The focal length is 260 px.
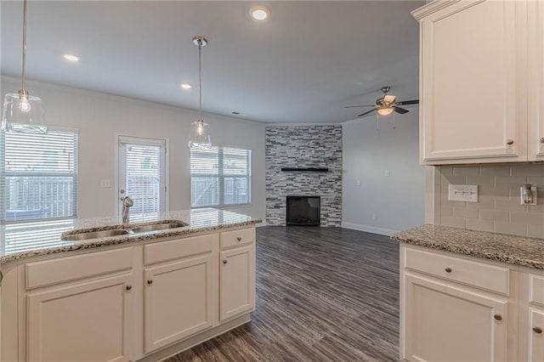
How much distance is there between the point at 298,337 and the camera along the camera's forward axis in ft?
6.84

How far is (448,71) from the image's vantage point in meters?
1.65

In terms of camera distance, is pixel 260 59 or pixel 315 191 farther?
pixel 315 191

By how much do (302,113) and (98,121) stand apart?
12.7 feet

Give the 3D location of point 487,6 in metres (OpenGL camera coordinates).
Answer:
(1.27, 1.03, -1.51)

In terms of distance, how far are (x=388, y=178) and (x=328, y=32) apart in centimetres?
398

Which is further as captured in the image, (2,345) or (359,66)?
(359,66)

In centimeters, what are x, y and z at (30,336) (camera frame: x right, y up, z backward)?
(-126, -81, -133)

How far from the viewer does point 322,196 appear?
6633mm

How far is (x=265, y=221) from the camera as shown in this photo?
6.71m

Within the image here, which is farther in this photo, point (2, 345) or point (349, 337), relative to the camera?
point (349, 337)

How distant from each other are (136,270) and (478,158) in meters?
2.27

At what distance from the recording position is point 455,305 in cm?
142

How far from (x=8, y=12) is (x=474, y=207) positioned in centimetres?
401

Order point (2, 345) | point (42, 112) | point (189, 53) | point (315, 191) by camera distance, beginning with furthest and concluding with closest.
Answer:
1. point (315, 191)
2. point (189, 53)
3. point (42, 112)
4. point (2, 345)

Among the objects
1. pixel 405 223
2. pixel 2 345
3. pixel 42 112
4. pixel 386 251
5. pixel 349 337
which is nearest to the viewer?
pixel 2 345

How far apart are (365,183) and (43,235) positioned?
5.76 meters

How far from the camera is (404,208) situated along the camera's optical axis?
5336 mm

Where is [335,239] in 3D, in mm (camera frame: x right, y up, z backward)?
(1320, -1214, -5332)

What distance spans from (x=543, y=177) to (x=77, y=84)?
535 centimetres

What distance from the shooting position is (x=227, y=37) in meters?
2.56

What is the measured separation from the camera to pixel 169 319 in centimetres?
181

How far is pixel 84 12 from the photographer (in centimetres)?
218
